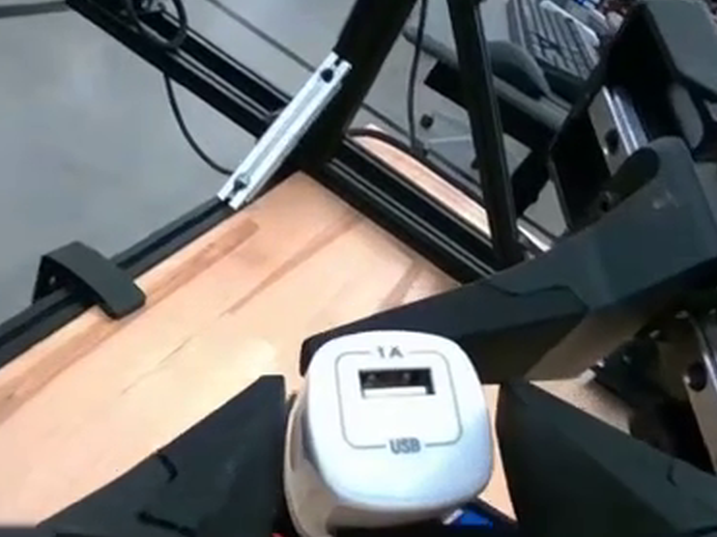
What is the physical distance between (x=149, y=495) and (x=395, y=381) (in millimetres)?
47

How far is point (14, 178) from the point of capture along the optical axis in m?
1.600

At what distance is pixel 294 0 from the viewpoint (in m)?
3.538

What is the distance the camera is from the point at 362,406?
0.096 metres

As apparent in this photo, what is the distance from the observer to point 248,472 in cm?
7.7

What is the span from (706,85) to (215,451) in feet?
0.400

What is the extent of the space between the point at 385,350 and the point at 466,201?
0.573 meters

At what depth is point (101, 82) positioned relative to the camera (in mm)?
2135

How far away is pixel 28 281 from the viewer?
1373mm

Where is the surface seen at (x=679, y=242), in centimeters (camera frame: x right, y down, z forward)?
(5.8, -0.5, 11.6)

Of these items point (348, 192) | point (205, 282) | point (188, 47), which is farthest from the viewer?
point (188, 47)

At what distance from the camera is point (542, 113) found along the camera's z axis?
86.7 cm

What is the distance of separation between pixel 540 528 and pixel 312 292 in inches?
14.89

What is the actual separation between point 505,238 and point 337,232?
0.142 meters

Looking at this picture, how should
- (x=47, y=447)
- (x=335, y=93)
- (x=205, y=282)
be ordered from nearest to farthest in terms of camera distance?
(x=47, y=447) < (x=205, y=282) < (x=335, y=93)

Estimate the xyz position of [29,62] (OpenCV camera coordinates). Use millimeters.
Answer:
(-1074, -671, 2028)

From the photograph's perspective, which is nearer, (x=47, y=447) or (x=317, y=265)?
(x=47, y=447)

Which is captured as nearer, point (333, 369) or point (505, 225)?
point (333, 369)

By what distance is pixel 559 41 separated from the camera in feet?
3.511

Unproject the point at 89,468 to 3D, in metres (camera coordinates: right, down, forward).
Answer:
(-0.128, 0.095, 0.288)

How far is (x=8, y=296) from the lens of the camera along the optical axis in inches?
52.02

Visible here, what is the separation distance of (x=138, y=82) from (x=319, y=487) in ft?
7.859

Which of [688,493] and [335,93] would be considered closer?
[688,493]
